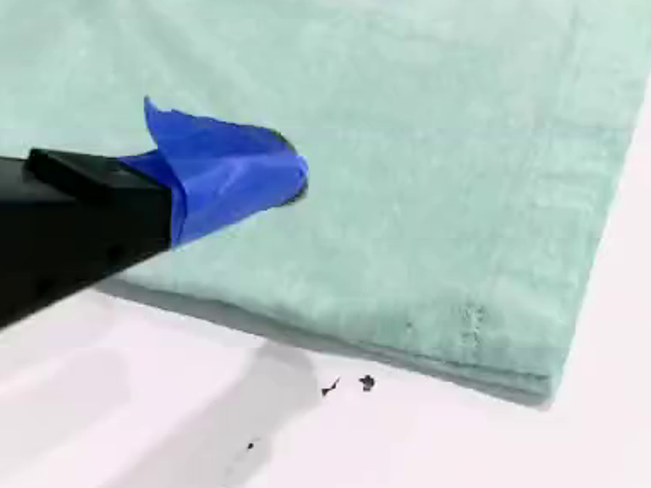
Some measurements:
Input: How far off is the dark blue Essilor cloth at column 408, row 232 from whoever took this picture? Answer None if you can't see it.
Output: None
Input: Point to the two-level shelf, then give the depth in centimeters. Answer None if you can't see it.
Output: None
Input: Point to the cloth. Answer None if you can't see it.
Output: column 487, row 115
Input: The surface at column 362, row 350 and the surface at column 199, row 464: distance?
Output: 6.3 cm
